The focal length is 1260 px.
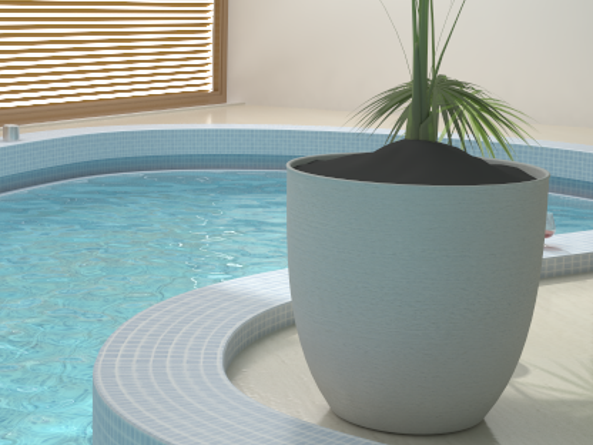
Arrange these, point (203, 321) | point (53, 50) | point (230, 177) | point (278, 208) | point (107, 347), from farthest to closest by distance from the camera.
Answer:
1. point (53, 50)
2. point (230, 177)
3. point (278, 208)
4. point (203, 321)
5. point (107, 347)

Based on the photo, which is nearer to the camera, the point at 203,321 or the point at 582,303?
the point at 203,321

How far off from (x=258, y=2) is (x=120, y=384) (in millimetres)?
10099

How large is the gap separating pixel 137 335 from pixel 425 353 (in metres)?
1.02

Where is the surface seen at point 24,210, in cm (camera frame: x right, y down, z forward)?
(-170, -8, 783)

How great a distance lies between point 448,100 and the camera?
377 cm

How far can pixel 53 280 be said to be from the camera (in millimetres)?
5914

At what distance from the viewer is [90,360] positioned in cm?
463

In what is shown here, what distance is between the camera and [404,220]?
9.68 feet

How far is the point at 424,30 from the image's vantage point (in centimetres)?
317

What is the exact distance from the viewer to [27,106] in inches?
431

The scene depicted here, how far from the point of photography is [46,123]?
1049 centimetres

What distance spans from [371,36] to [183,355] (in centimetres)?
920

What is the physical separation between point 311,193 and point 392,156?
25 centimetres

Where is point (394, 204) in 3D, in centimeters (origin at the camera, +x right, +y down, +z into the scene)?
(22, -4, 295)

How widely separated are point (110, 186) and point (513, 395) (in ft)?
19.0

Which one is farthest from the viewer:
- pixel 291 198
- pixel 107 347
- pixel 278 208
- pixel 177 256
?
pixel 278 208

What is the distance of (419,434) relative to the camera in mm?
3172

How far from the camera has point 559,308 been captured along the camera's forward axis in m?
4.57

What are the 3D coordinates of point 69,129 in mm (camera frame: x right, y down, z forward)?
(-1733, -712, 9520)

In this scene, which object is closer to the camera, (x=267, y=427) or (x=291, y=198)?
(x=267, y=427)

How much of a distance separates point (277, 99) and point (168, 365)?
9746mm

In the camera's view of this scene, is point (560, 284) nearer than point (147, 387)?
No
